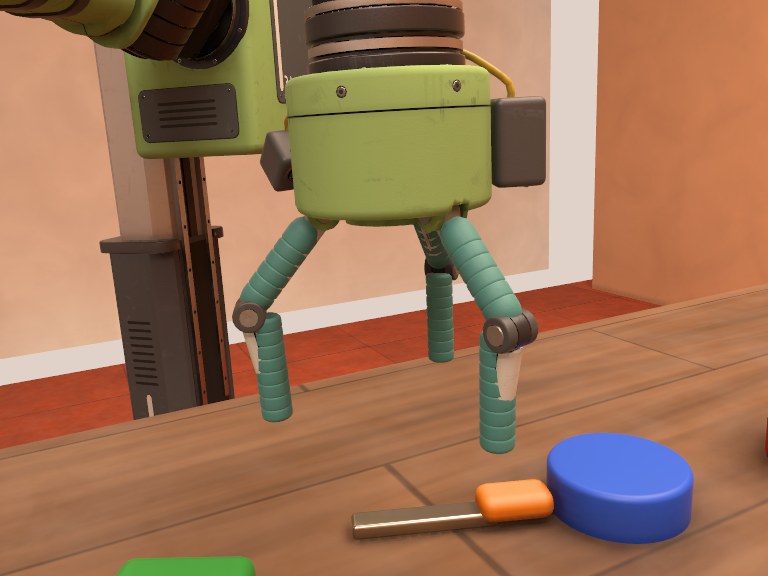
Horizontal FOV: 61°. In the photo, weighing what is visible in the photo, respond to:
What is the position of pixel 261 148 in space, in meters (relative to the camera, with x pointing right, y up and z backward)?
(-0.136, 0.154, -0.718)

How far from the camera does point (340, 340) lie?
3.325m

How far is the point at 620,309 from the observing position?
11.940 ft

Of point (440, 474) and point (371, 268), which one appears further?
point (371, 268)

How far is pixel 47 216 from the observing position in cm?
327.3

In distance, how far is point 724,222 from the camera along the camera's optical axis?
3250 millimetres

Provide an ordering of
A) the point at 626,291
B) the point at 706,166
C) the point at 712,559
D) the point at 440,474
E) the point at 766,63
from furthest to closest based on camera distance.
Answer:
the point at 626,291 > the point at 706,166 > the point at 766,63 > the point at 440,474 > the point at 712,559

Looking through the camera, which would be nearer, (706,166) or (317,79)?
(317,79)

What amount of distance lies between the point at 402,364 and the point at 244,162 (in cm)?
329.1

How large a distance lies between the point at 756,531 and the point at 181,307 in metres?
0.740

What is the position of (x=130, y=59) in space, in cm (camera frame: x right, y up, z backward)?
(-28.4, 25.6, -72.8)

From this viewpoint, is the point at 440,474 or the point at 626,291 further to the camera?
the point at 626,291

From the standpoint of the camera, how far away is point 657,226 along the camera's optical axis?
11.881 feet

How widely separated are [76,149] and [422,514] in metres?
3.441

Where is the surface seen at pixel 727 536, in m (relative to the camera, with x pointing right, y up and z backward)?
(0.165, -0.119, -0.311)

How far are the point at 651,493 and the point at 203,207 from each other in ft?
2.492

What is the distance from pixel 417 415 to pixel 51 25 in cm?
341.1

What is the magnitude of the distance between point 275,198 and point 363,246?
0.645 meters

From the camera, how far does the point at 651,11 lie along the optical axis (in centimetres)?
345.7

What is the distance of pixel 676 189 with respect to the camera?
3475 mm

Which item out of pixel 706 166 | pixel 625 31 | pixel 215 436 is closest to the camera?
pixel 215 436

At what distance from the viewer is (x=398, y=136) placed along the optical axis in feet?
0.754

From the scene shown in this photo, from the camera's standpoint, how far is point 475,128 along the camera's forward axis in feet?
0.800
